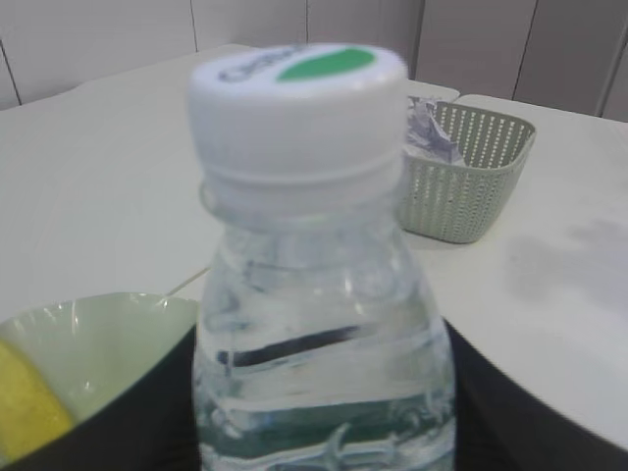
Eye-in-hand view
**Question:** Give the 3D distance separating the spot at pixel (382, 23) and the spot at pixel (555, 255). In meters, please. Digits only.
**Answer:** 1.428

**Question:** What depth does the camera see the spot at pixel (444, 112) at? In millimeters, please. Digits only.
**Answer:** 565

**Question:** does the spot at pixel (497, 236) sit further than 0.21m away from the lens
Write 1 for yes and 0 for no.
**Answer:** 1

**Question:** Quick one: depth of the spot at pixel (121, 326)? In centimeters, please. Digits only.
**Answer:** 34.9

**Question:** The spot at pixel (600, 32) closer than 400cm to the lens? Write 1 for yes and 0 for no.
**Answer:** 1

